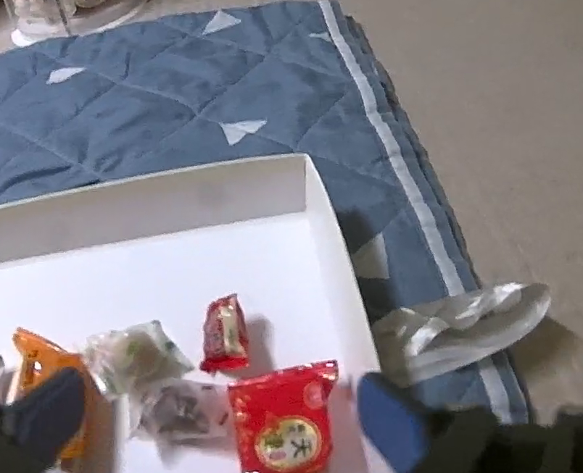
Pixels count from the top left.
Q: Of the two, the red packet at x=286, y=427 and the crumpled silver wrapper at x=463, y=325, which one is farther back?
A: The crumpled silver wrapper.
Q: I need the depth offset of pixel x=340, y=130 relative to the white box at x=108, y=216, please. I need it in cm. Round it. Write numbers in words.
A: Eight centimetres.
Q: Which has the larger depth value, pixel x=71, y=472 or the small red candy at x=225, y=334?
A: The small red candy at x=225, y=334.
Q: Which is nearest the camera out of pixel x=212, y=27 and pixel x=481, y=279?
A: Pixel x=481, y=279.
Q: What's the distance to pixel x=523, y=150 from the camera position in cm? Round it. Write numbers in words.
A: Forty-three centimetres.
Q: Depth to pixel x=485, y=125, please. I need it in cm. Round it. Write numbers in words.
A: Forty-six centimetres.
